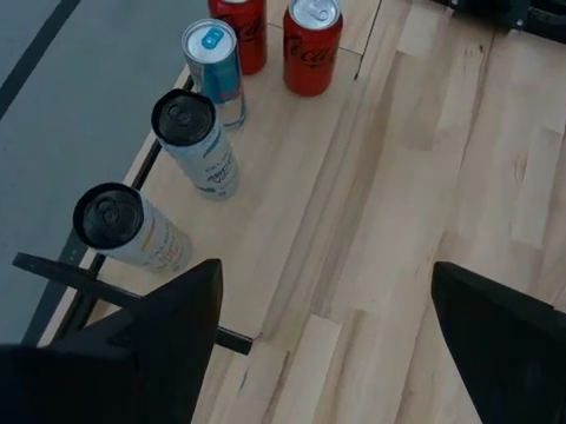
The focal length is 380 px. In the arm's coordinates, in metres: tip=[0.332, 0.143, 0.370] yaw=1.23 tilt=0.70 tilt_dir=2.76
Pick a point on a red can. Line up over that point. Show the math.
Red can: at (313, 22)
Where the gripper would land: (304, 339)
Gap right in the picture ≈ 0.006 m
Gap up in the picture ≈ 0.308 m
Picture right, in the arm's axes = (cos(yaw), sin(yaw)) = (cos(1.23), sin(1.23)) = (0.334, 0.942)
Picture up, in the arm's axes = (-sin(yaw), cos(yaw)) = (-0.942, 0.334)
Move = gap right × picture right + gap up × picture up = 0.006 × (0.334, 0.942) + 0.308 × (-0.942, 0.334) = (-0.288, 0.109) m
New position = tip + move = (0.332, 0.143) + (-0.288, 0.109) = (0.044, 0.252) m
Distance to move = √((-0.288)² + 0.109²) = 0.308 m
Lined up before the move (within 0.02 m)? 0.308 ≥ 0.02, so no
